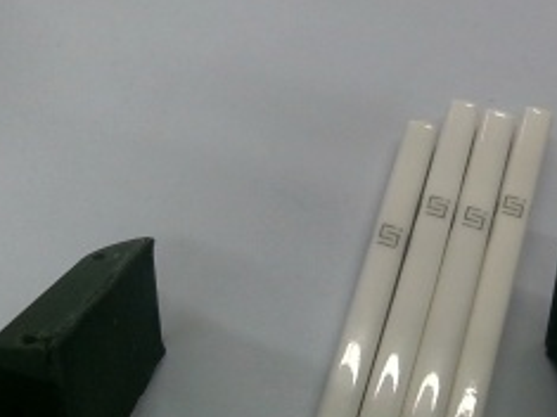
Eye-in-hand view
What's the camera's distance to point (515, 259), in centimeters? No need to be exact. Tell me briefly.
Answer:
From the viewpoint of this photo, point (515, 259) is 10 centimeters away.
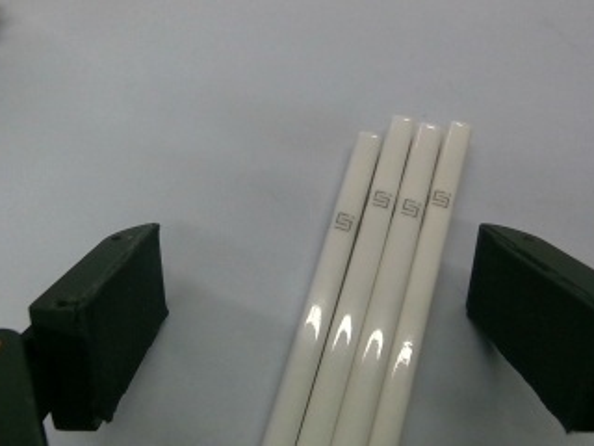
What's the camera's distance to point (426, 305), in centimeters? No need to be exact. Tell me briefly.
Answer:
From the viewpoint of this photo, point (426, 305) is 10 centimeters away.
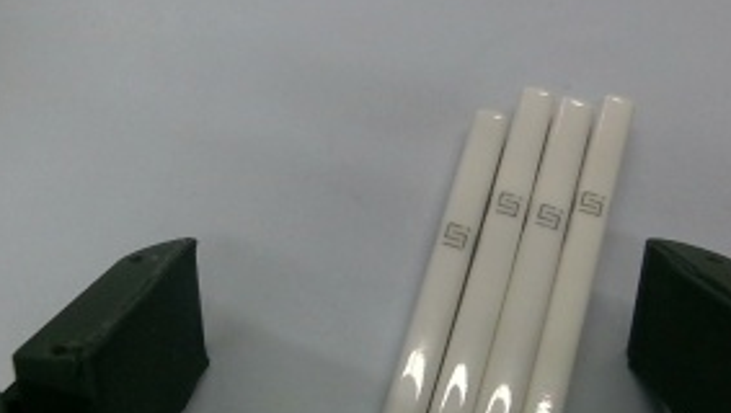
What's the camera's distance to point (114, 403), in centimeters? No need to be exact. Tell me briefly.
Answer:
From the viewpoint of this photo, point (114, 403) is 6 centimeters away.
